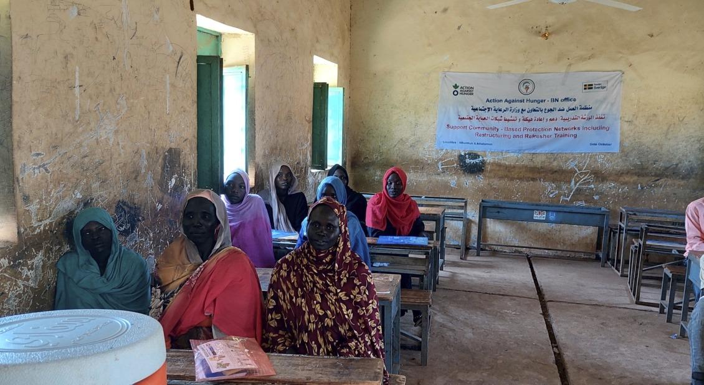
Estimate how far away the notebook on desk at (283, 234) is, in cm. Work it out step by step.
Opposite edges: (271, 234), (298, 235)
Actual span: about 24.2 cm
Span in pixels = sqrt((298 - 271)^2 + (235 - 234)^2) = 27 px
Focal length: about 520 px
Distance = focal length * actual span / span in pixels = 520 * 24.2 / 27 = 466.1 cm
